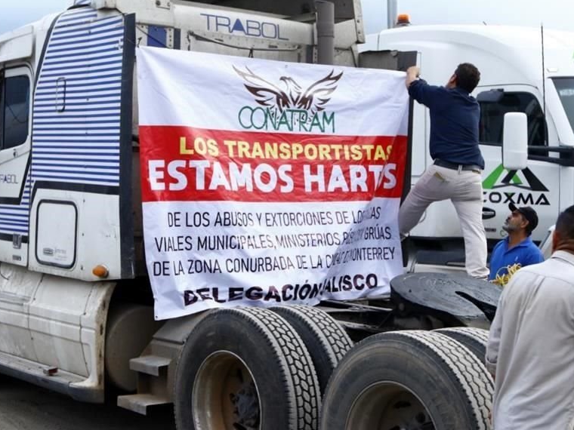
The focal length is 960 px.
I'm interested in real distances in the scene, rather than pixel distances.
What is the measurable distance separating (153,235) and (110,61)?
1.15 meters

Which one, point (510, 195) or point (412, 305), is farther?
point (510, 195)

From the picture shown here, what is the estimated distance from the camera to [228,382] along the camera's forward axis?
18.3 feet

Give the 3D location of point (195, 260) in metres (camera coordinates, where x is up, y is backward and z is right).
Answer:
(-0.28, -5.88, -0.56)

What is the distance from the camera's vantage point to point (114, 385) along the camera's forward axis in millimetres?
6243

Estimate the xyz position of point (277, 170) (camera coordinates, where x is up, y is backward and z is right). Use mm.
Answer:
(288, -6282, -61)

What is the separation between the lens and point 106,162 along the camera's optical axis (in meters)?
6.00

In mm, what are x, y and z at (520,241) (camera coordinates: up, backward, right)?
(-188, -6746, 1644)

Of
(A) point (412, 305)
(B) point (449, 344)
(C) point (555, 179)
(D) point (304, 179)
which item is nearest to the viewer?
(B) point (449, 344)

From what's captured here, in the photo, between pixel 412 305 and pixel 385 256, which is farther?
pixel 385 256

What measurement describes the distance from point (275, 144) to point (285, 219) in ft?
1.64

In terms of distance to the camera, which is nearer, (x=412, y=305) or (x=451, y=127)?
(x=412, y=305)

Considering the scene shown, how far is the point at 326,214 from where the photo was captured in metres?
6.48

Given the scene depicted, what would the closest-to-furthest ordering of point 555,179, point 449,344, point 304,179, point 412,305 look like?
point 449,344 → point 412,305 → point 304,179 → point 555,179

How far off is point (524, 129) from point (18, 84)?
459cm

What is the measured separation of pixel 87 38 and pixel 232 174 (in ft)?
4.26

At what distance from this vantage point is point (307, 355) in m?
5.08

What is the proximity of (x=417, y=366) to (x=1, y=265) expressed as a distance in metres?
4.10

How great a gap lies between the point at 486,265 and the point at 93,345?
2886mm

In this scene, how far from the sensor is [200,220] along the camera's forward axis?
5912 mm

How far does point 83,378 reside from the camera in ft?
20.5

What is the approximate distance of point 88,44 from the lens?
6197 millimetres

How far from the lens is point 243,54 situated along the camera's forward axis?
22.5ft
